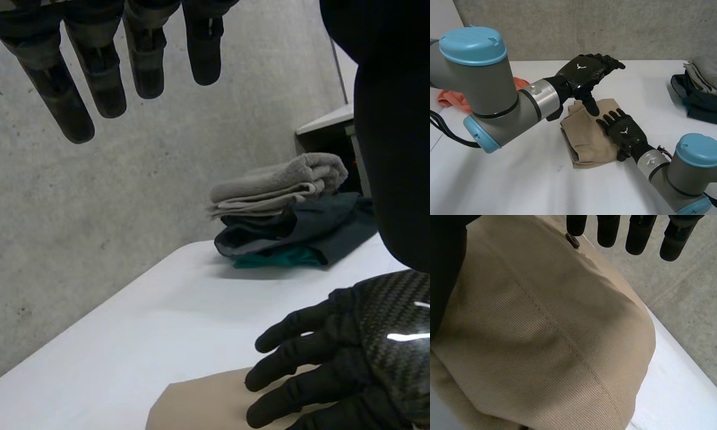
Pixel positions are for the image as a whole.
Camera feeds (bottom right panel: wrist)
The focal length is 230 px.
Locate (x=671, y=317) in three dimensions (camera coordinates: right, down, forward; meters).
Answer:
(0.273, -0.013, 0.640)

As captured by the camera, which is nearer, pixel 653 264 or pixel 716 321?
pixel 716 321

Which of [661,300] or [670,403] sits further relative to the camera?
[661,300]

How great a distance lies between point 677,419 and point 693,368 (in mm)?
314

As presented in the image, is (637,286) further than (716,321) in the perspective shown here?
Yes

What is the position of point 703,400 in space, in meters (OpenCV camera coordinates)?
(0.202, 0.122, 0.354)

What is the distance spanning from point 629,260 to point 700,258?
200 mm

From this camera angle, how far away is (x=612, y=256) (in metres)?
0.763

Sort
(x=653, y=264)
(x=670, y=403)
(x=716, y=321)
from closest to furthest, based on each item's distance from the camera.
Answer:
(x=670, y=403), (x=716, y=321), (x=653, y=264)

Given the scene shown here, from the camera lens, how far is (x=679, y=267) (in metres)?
0.642

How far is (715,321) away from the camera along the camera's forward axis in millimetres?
580

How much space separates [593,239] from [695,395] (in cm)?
62.8

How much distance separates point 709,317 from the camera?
58.9 cm

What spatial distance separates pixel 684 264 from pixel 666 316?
0.491 ft

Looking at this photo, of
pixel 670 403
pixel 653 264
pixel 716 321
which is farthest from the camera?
pixel 653 264

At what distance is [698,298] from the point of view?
23.91 inches

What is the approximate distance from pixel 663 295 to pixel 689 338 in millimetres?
141

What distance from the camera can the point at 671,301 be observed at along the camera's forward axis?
2.116 ft

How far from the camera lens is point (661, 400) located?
234 millimetres

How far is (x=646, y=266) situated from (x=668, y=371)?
17.51 inches

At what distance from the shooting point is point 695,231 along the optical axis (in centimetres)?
62.7

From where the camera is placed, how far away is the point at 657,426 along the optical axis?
0.188 metres

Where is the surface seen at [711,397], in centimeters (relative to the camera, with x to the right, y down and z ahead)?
(25.7, 14.0, 42.3)
